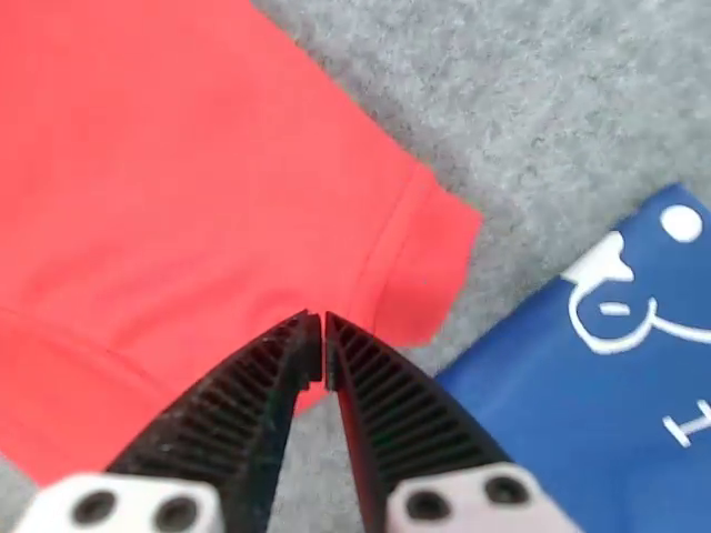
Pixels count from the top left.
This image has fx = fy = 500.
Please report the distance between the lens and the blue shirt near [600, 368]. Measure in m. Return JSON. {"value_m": 0.172}
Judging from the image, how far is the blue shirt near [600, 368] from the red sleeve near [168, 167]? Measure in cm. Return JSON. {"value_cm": 15.6}
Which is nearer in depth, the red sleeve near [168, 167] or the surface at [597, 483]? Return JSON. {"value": "red sleeve near [168, 167]"}
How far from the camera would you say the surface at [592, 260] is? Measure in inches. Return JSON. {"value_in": 6.6}
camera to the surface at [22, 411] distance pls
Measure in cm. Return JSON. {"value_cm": 20.3}
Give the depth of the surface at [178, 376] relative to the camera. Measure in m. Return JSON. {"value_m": 0.180}
